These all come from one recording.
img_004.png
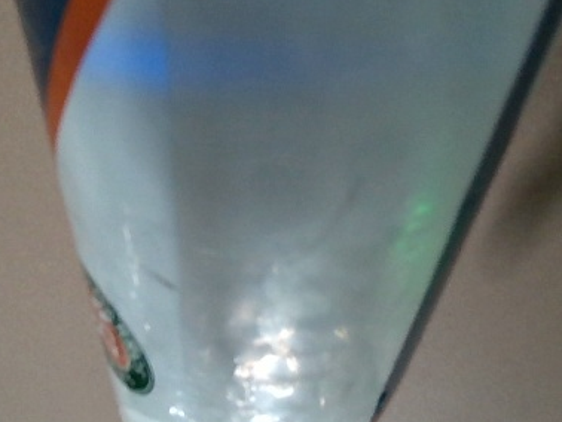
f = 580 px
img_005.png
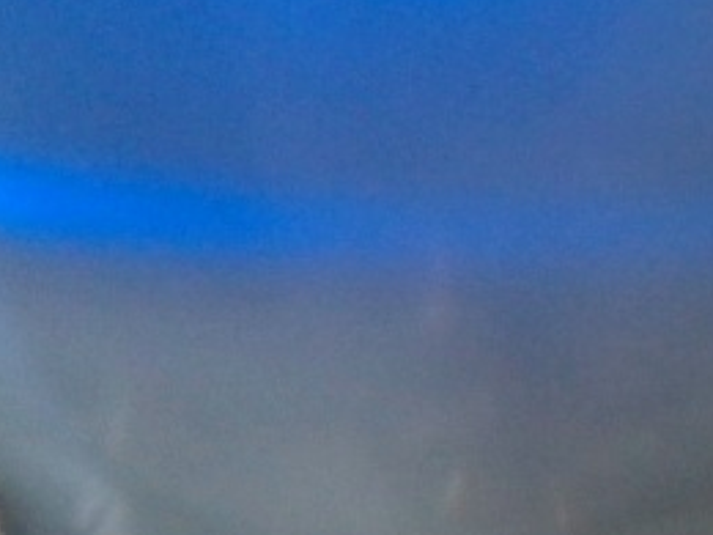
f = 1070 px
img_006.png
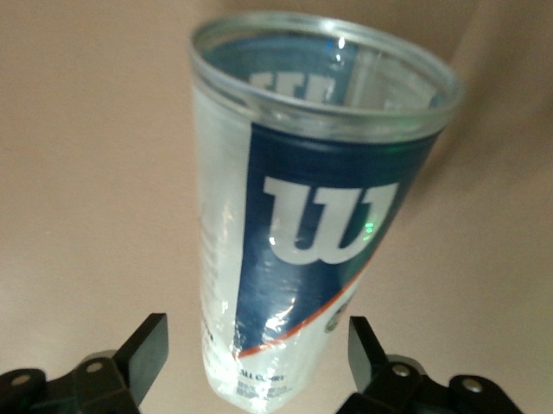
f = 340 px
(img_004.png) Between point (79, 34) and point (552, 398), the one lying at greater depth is point (552, 398).
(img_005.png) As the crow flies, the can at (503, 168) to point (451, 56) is 1.9cm.
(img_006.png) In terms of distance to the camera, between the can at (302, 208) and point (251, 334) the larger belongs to point (251, 334).
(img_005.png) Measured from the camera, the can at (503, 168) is 15.6cm away.
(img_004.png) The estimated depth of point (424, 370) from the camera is 20.4cm.
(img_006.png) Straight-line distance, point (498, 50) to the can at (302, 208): 8.7cm.
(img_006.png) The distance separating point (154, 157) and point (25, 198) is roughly 12.3cm.
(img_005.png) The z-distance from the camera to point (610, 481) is 17.9cm.
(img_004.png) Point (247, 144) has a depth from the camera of 6.2cm.
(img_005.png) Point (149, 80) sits 16.4cm from the camera.
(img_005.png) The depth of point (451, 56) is 14.8cm.
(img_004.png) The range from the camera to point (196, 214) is 6.9cm.
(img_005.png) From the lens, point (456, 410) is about 18.0cm away.
